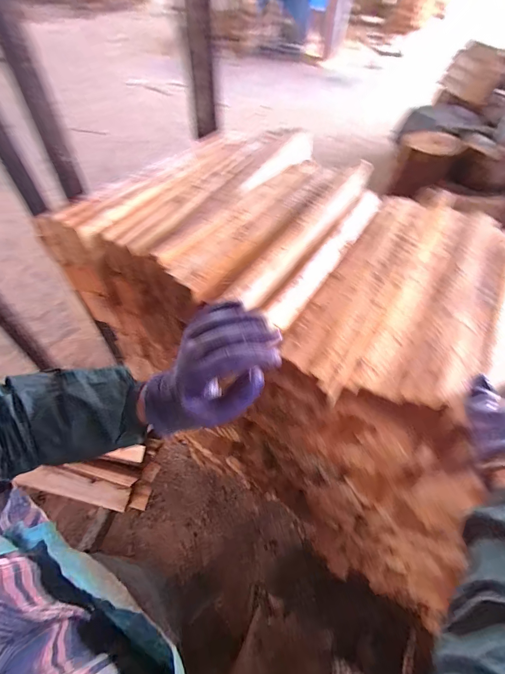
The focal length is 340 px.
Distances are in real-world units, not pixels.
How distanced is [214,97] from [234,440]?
36.41 inches

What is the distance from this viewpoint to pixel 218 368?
0.322 m

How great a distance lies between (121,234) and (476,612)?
1.994 feet

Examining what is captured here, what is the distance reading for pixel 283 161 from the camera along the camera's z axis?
2.393 ft

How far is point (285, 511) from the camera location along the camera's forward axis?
4.300ft

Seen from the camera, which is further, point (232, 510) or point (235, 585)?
point (232, 510)

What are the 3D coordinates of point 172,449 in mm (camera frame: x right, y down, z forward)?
(-356, 504, 1502)

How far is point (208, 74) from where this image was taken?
828mm

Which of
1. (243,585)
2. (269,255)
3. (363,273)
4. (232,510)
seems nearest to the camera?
(269,255)

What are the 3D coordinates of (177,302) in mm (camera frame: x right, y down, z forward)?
(-108, -50, 487)

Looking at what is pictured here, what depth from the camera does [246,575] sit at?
3.948ft

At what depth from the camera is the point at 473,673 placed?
0.755ft

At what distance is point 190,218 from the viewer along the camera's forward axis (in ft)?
1.879

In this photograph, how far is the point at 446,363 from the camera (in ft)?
1.494

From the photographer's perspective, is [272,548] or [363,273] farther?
[272,548]

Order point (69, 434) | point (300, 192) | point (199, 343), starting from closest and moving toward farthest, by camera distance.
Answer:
point (199, 343) < point (69, 434) < point (300, 192)

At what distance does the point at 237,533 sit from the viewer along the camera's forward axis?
4.253ft

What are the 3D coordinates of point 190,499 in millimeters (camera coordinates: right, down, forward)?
(-254, 662, 1370)

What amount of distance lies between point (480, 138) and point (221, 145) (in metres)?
2.321

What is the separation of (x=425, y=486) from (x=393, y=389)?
0.566ft

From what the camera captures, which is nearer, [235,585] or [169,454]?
[235,585]

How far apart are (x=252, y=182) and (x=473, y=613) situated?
676mm

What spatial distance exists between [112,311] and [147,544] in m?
1.055
